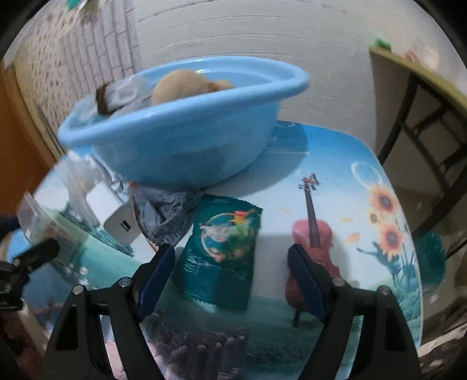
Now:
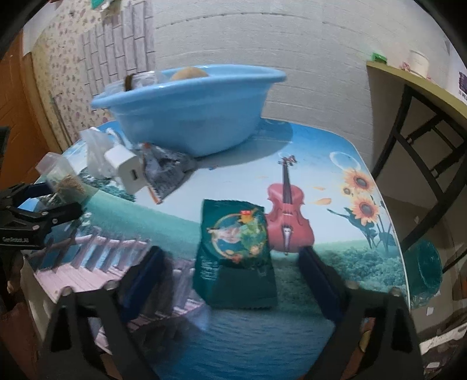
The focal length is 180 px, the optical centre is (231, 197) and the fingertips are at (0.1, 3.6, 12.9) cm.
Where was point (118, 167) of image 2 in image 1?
[104, 223]
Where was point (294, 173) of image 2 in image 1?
[318, 201]
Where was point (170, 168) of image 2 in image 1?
[172, 217]
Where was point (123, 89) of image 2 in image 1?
[95, 107]
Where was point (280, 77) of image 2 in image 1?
[301, 85]
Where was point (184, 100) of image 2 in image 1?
[180, 128]
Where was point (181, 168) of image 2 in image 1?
[185, 210]
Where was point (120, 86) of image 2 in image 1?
[92, 103]
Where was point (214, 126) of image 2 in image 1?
[219, 153]
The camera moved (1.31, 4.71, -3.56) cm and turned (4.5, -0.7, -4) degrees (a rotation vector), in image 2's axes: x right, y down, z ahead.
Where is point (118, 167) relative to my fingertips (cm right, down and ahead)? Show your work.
Same point in image 1: (104, 223)
Lens distortion: too large to triangulate
Estimated depth ~ 13.6 cm
Right of the camera ~ -10.1 cm
Down from the camera ~ -2.6 cm
Offset = (right, down, depth) - fingertips = (-10.1, -2.6, 13.6) - (0.1, 3.6, 12.9) = (-10.2, -6.2, 0.7) cm
Between the fingers? no
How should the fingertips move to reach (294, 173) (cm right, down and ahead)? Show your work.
Same point in image 1: (318, 201)
Lens distortion: small
Without the rotation = (318, 201) rotated by (-4.5, 0.7, 4) degrees = (320, 221)
Shift in y = 221 - 173 = 48 px
Pixels from centre = 221 - 197 = 24 px
Depth = (focal length * move down - pixels from centre * move ahead) / shift = (180 * 4.71 - 24 * (-3.56)) / 48 = (847.8 - (-85.44)) / 48 = 933.24 / 48 = 19.4 cm
Right of the camera ~ 7.1 cm
Down from the camera ~ -2.7 cm
Offset = (right, down, depth) - fingertips = (7.1, -2.7, 19.4) - (0.1, 3.6, 12.9) = (7.0, -6.3, 6.5) cm
Between the fingers? no
